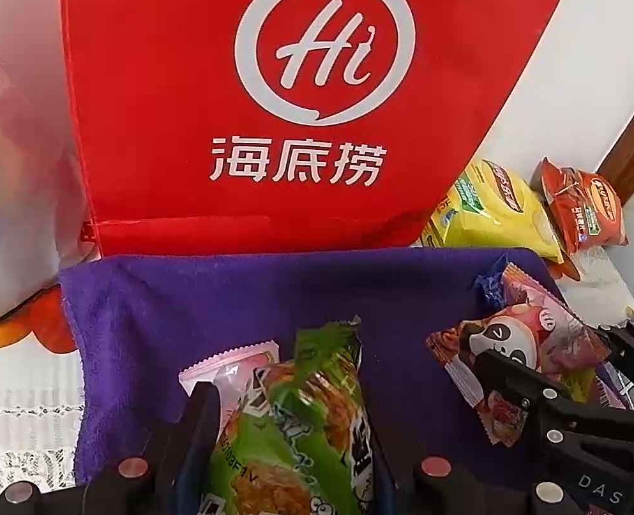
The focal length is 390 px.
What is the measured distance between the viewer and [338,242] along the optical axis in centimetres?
25.8

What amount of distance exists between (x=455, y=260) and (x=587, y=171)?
436 mm

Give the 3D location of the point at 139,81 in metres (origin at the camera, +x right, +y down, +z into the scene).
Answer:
(-0.073, -0.077, 0.142)

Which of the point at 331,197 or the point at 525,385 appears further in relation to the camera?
the point at 331,197

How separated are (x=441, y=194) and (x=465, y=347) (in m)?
0.11

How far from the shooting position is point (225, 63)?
5.93 inches

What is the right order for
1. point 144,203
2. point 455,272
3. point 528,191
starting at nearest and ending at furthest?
point 144,203, point 455,272, point 528,191

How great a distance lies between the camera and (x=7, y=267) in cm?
16.6

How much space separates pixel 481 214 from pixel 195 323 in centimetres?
24.4

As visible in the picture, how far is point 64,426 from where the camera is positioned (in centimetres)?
16.0

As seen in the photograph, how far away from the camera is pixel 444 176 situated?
0.787ft

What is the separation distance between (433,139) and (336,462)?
18.9 centimetres

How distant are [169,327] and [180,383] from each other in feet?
0.10

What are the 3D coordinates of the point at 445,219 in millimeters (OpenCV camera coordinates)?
(103, -31, 304)

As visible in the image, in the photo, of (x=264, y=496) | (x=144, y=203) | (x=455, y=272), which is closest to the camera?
(x=264, y=496)

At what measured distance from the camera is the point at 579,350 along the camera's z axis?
0.573ft

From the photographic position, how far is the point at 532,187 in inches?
19.18

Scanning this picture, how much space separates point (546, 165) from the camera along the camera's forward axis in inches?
17.67

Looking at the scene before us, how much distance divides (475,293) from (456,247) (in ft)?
0.15

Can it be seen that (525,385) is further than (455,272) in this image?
No

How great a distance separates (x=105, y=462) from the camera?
0.12 meters

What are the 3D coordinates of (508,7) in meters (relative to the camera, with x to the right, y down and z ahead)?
(0.098, -0.127, 0.151)

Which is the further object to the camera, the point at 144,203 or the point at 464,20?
the point at 144,203
